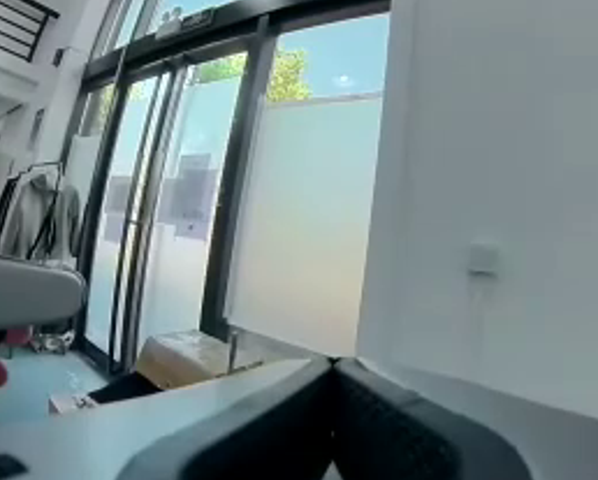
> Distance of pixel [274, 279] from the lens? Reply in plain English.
Looking through the camera, pixel [274, 279] is about 1.69 metres away.
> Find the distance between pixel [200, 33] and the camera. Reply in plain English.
The distance from the camera to pixel [200, 33] is 2.17 metres.
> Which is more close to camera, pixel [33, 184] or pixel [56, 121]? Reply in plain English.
Between pixel [33, 184] and pixel [56, 121], the one closer to the camera is pixel [33, 184].
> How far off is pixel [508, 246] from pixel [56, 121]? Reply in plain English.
A straight line from pixel [56, 121] to pixel [508, 246] would be 4.07 metres long.
